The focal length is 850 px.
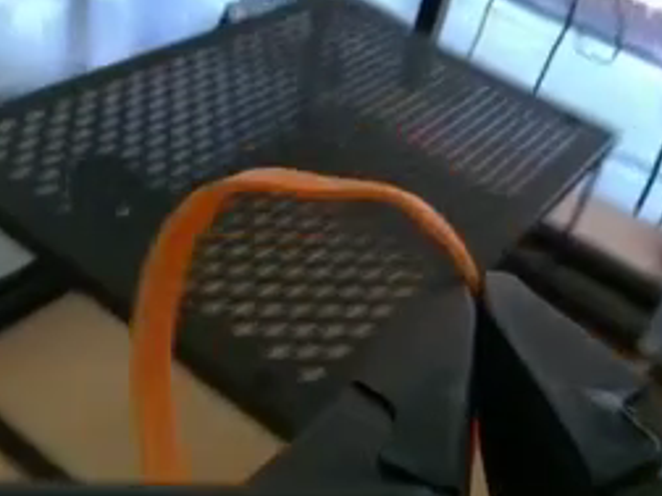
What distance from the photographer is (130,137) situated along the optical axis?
0.41 metres

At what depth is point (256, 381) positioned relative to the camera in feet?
1.02

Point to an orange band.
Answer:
[161, 318]

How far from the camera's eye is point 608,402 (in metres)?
0.07

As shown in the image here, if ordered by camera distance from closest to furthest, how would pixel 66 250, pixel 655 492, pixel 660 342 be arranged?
1. pixel 655 492
2. pixel 66 250
3. pixel 660 342

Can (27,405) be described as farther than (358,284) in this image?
Yes

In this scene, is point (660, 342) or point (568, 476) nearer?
point (568, 476)

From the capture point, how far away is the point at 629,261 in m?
0.66

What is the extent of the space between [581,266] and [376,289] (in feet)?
1.10

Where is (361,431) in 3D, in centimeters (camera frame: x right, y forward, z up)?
(0.2, 6.8, -1.4)

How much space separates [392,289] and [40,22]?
8.083 ft

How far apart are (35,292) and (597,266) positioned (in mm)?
399

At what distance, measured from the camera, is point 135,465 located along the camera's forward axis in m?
0.45

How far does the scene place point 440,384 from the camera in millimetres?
76

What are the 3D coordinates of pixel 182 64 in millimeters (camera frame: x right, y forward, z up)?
(-83, 476, 103)

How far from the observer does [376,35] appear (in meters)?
0.56

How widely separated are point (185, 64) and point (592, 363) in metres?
0.43

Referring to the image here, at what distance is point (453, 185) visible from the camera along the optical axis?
43.3 cm
